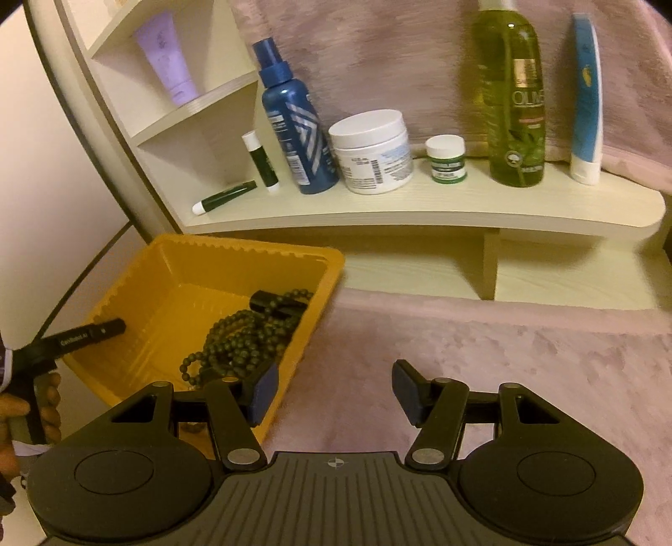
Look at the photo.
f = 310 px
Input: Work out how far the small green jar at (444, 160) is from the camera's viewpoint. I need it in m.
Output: approx. 0.235 m
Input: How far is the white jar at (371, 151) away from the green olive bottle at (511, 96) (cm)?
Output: approx. 12.3 cm
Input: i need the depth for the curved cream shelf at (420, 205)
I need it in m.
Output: approx. 0.239 m
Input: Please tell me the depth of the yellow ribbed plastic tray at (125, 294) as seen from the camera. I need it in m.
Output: approx. 0.323 m
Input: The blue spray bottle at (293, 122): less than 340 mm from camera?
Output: yep
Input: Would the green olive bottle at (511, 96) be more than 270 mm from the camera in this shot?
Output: nope
